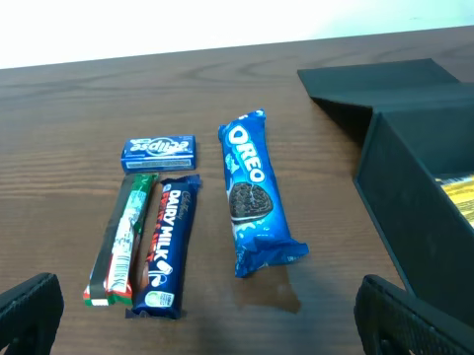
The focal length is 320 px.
Q: Which side should the gripper move toward to decrease its distance from the Oreo packet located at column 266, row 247?
A: Right
Q: Determine if the dark blue wrapper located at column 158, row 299 sits right or left of the Oreo packet in the picture.
A: Left
Q: Does pushing the gripper 5cm ahead make its fingertips overshoot the Oreo packet? Yes or no?
A: No
